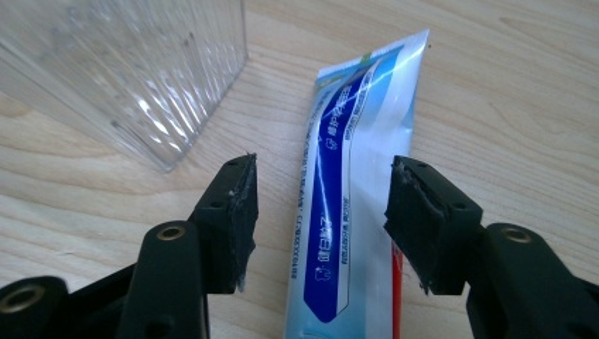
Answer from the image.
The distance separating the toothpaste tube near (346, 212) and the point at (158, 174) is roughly 0.090 m.
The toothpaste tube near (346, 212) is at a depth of 0.107 m.
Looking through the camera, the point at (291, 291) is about 0.101 m away.
